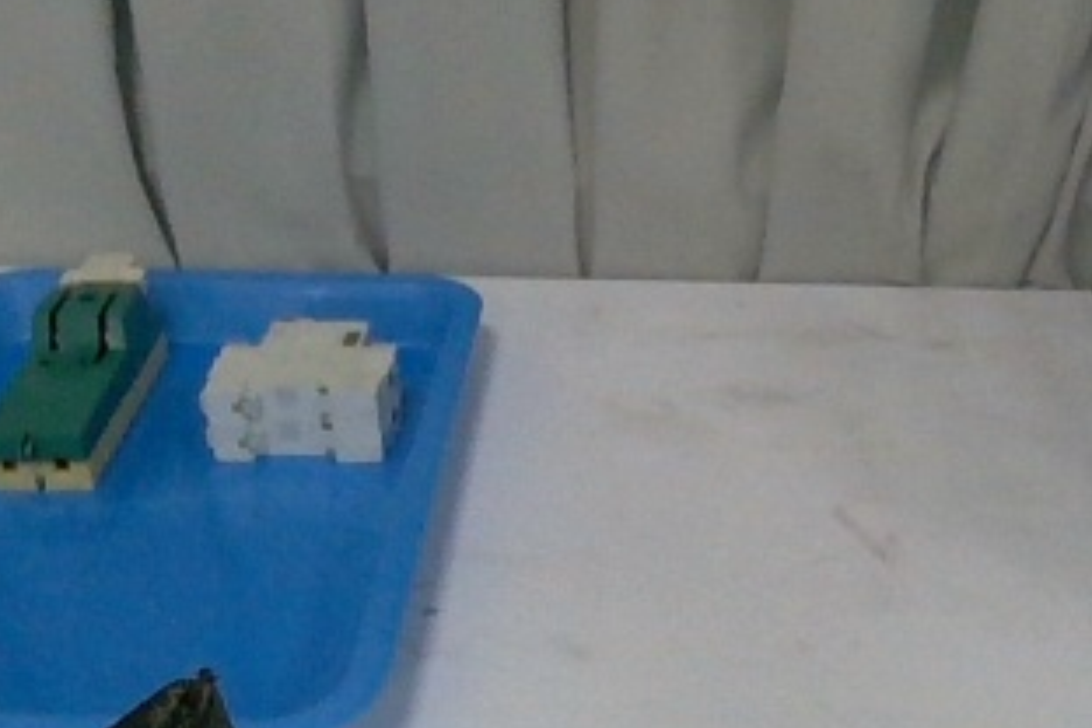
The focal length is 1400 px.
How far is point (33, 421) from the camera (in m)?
0.576
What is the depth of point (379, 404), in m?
0.587
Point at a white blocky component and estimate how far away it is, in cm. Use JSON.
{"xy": [313, 386], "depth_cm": 57.9}
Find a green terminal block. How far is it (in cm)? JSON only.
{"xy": [57, 428], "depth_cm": 57.1}
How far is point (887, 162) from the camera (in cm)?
70.3
